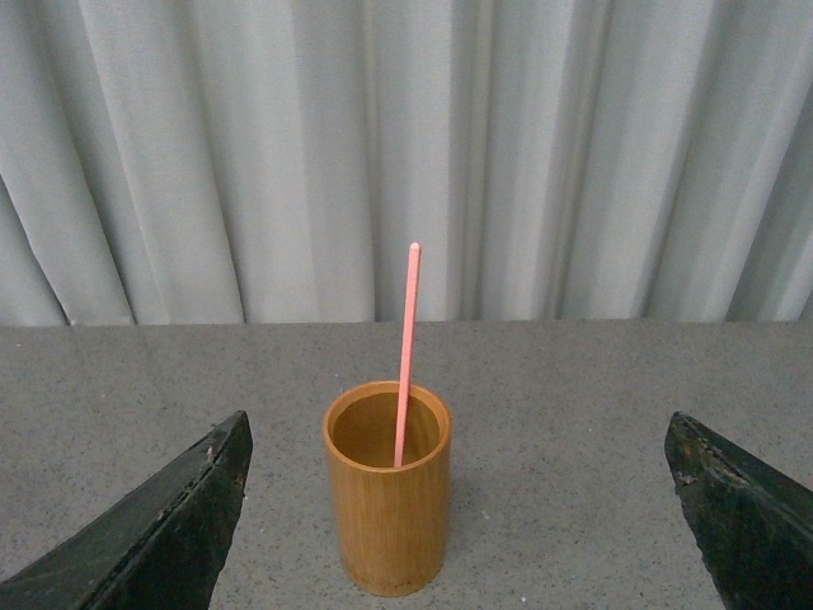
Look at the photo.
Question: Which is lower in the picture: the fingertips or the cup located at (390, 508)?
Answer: The cup located at (390, 508).

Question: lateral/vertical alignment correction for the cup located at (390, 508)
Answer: Left by 0.7 in, down by 7.1 in.

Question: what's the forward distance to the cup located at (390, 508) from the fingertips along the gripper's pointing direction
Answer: 4.9 in.

